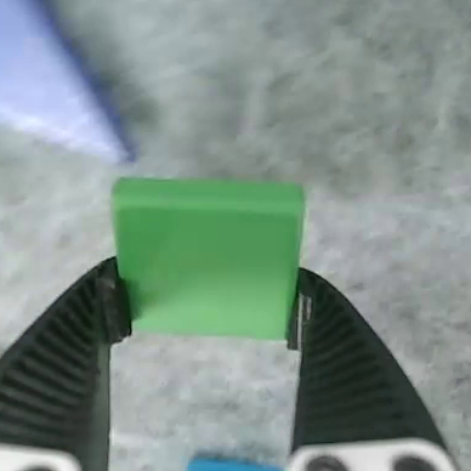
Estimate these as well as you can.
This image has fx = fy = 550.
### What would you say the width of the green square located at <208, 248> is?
3.5 cm.

